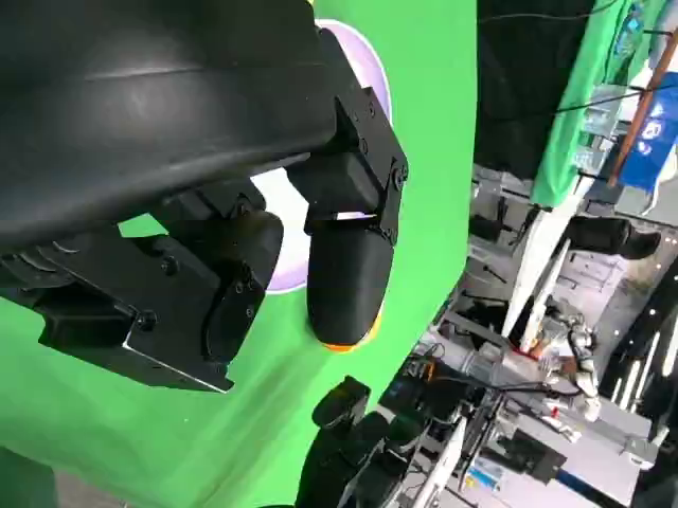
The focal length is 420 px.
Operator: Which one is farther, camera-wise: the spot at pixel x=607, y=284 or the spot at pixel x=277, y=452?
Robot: spot at pixel x=607, y=284
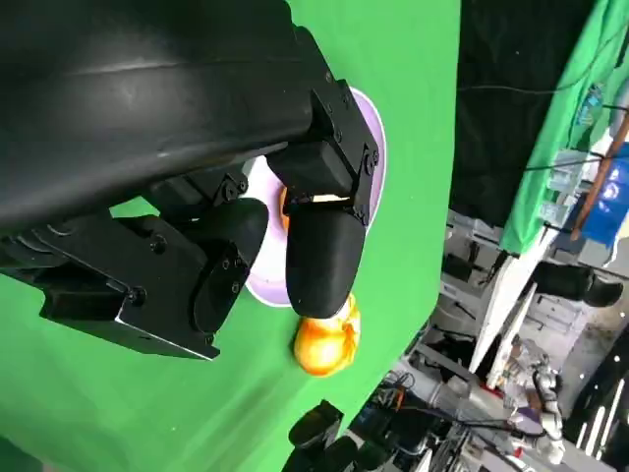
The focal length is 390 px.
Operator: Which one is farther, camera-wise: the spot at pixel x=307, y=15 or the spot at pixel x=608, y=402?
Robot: spot at pixel x=608, y=402
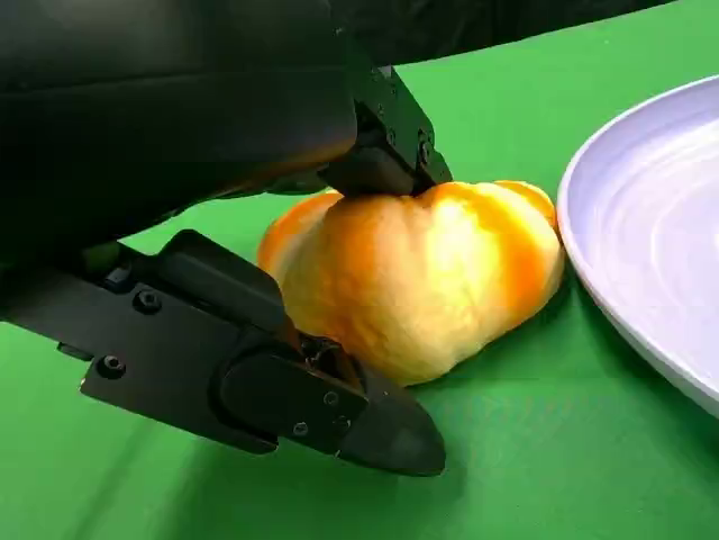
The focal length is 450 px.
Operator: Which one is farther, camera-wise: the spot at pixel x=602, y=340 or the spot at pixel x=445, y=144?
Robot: spot at pixel x=445, y=144
